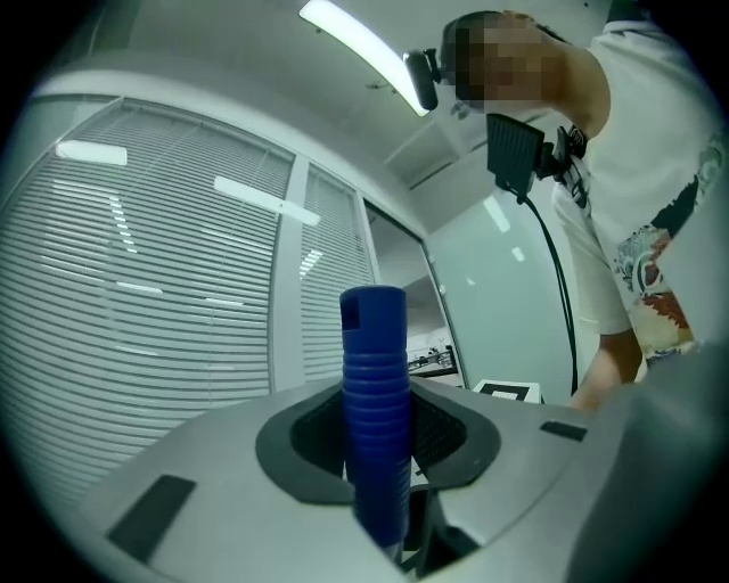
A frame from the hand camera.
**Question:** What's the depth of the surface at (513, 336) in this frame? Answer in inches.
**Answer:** 45.4 in

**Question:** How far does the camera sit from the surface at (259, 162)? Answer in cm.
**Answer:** 67.3 cm

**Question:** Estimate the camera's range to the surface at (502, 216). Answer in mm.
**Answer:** 1341 mm

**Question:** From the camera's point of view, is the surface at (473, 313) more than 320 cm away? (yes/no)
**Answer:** no

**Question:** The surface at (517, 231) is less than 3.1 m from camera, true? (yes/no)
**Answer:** yes

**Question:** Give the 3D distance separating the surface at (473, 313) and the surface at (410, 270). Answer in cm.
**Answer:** 140.5 cm

